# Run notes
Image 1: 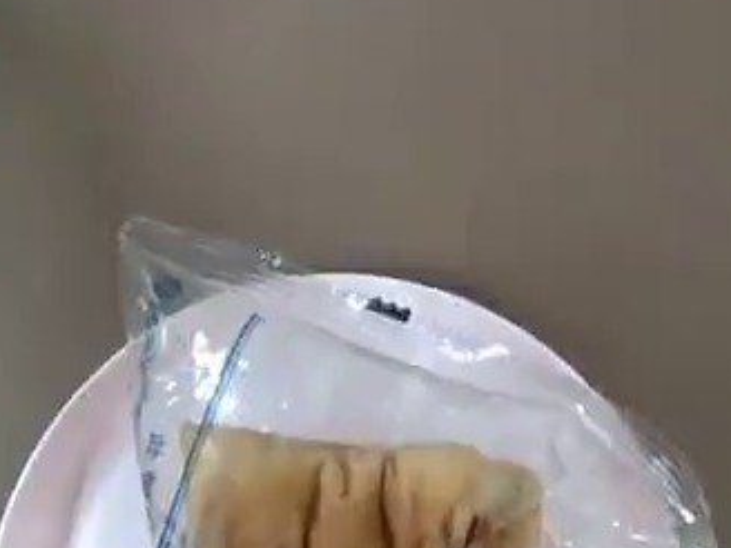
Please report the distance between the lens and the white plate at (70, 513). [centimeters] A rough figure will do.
roughly 24 cm
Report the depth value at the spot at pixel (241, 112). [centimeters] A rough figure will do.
roughly 27 cm
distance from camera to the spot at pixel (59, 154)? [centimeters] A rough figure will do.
roughly 27 cm
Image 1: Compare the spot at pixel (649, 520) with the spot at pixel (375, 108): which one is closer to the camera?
the spot at pixel (649, 520)
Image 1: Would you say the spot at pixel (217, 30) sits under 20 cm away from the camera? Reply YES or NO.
NO
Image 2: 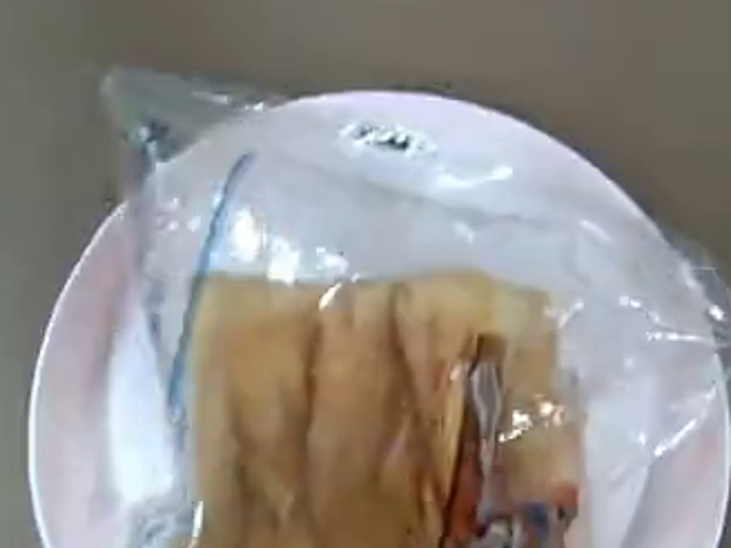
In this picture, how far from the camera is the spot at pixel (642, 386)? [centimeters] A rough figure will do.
roughly 23 cm
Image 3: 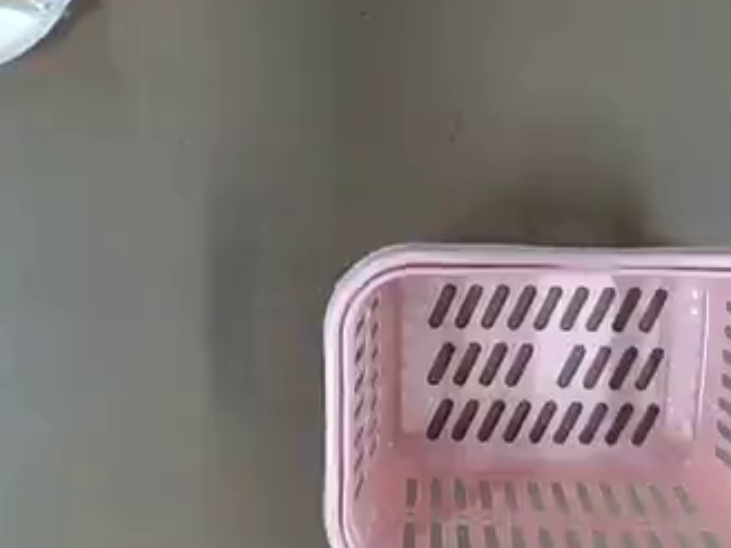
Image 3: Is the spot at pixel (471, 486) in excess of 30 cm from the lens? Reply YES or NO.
YES
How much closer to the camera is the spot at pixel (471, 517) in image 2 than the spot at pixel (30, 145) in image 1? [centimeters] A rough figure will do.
11 cm
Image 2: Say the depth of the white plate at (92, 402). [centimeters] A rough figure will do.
roughly 24 cm
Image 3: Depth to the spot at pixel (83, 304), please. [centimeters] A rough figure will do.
roughly 62 cm
